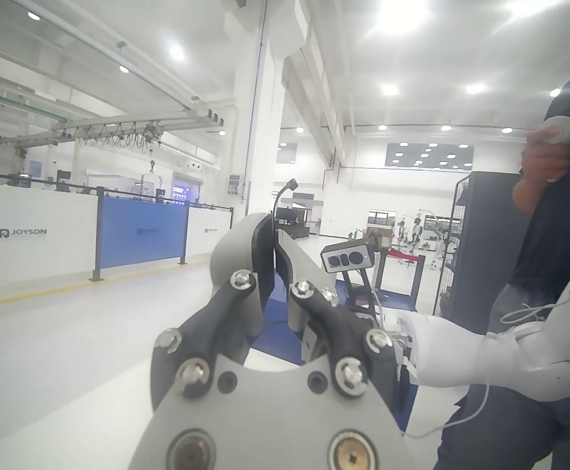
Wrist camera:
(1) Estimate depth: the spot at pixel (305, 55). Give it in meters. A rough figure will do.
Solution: 4.44 meters.
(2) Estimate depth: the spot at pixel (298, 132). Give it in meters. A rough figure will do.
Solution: 6.92 meters.
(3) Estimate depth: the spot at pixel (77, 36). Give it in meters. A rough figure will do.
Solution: 2.69 meters.
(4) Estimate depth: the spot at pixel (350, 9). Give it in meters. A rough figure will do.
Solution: 3.69 meters.
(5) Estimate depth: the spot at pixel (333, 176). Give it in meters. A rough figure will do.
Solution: 7.54 meters.
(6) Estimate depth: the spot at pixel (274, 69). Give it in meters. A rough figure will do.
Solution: 4.29 meters.
